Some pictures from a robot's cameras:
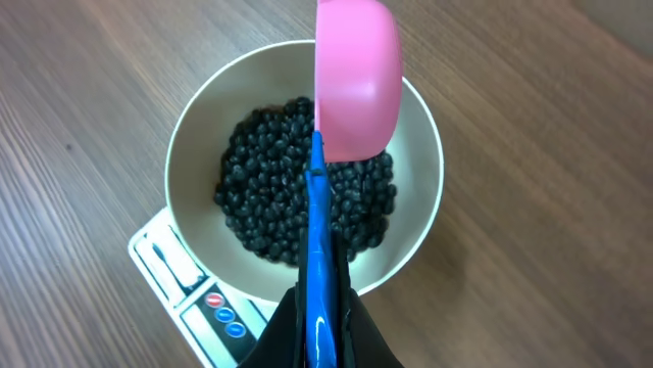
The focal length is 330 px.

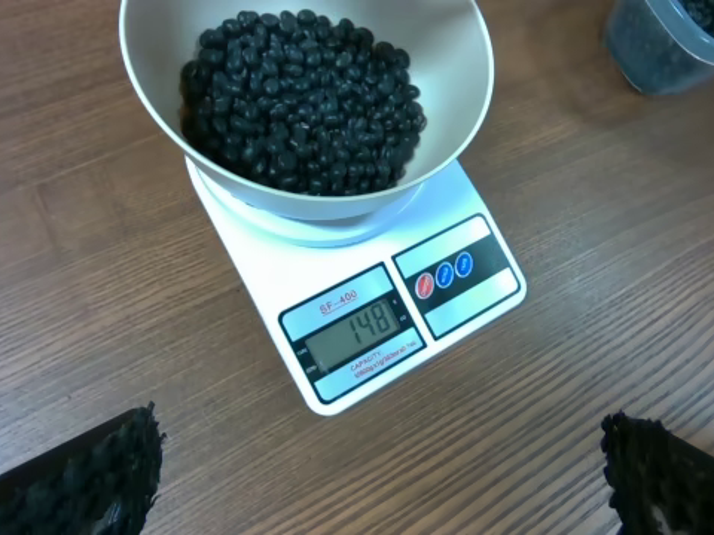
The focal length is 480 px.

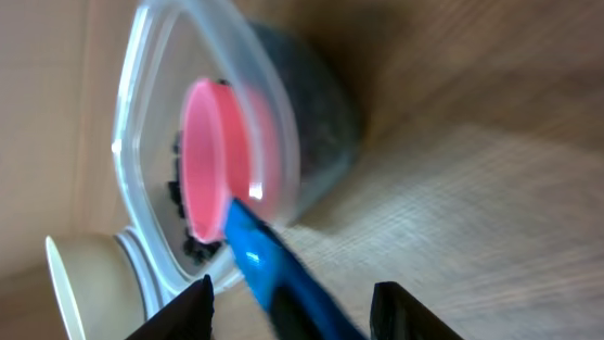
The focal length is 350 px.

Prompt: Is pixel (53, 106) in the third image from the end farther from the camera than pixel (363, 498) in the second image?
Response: Yes

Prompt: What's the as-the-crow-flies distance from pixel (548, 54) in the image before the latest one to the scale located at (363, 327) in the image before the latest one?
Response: 27.3 cm

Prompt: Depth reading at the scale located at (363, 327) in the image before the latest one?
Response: 27.0 cm

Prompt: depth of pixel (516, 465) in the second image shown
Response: 27.9 cm

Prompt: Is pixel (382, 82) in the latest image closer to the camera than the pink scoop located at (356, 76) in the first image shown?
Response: No

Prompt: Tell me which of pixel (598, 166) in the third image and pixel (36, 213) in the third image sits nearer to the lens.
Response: Pixel (598, 166) in the third image

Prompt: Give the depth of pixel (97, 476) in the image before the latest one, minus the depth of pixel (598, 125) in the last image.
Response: -2.8 cm

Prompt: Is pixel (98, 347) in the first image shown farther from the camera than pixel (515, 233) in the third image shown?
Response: Yes

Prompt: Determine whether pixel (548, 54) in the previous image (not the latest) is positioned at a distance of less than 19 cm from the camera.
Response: No

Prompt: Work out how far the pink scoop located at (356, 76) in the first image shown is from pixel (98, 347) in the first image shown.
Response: 31.1 cm

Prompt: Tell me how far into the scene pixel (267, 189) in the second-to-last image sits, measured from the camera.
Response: 19.3 cm

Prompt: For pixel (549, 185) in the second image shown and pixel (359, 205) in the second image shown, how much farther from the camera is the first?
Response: 12.9 cm

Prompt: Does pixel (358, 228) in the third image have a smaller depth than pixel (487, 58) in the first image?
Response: Yes

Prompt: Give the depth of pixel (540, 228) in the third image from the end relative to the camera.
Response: 27.7 cm

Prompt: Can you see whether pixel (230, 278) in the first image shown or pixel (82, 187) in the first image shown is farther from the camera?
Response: Pixel (82, 187) in the first image shown

